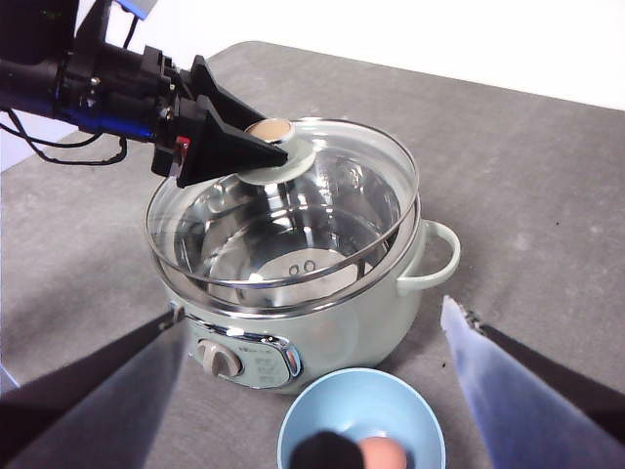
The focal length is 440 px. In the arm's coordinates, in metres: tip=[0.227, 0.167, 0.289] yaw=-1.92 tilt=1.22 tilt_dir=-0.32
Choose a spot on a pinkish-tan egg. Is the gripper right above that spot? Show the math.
Pinkish-tan egg: pixel (382, 453)
Going straight down, the gripper lands: below the picture
Gap right in the picture: about 0.032 m
Gap up in the picture: about 0.063 m
Picture right, in the arm's axes = (cos(yaw), sin(yaw)) = (cos(-1.92), sin(-1.92)) = (-0.342, -0.940)
Picture up, in the arm's axes = (-sin(yaw), cos(yaw)) = (0.940, -0.342)
Move = gap right * picture right + gap up * picture up = 0.032 * (-0.342, -0.940) + 0.063 * (0.940, -0.342) = (0.048, -0.052) m
Goal = tip + move = (0.227, 0.167) + (0.048, -0.052) = (0.275, 0.115) m
Distance to move = sqrt(0.048^2 + (-0.052)^2) = 0.071 m
Lined up (within 0.02 m)? 0.071 >= 0.02, so no
